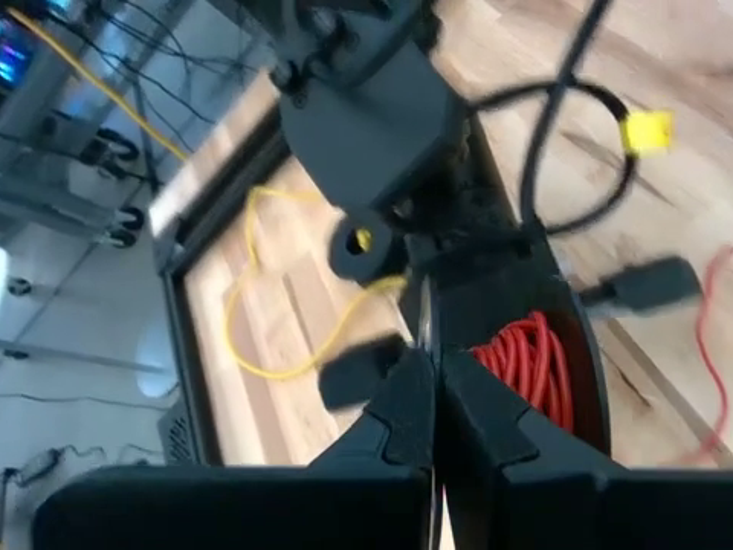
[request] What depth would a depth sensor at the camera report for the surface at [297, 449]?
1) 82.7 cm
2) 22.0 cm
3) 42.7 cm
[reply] 3) 42.7 cm
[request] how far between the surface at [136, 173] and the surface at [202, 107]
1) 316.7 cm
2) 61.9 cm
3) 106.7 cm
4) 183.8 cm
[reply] 2) 61.9 cm
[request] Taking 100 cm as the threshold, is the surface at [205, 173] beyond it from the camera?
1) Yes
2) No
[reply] 2) No
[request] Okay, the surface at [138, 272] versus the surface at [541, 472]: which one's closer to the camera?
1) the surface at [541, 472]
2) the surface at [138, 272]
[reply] 1) the surface at [541, 472]
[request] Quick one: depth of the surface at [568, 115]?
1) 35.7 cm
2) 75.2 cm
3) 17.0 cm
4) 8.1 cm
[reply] 1) 35.7 cm
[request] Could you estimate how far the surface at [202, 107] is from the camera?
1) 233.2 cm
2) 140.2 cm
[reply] 1) 233.2 cm
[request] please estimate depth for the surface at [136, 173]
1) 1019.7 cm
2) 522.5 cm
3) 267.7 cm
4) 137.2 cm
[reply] 3) 267.7 cm
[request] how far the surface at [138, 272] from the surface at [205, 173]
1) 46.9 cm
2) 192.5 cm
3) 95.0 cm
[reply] 2) 192.5 cm
